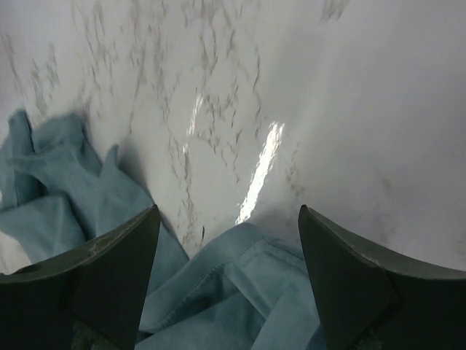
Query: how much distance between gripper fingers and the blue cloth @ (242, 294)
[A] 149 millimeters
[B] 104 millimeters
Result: [B]
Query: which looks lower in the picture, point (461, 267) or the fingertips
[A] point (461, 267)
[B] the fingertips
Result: [A]
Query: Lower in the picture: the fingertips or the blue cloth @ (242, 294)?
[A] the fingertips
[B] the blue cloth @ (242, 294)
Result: [B]
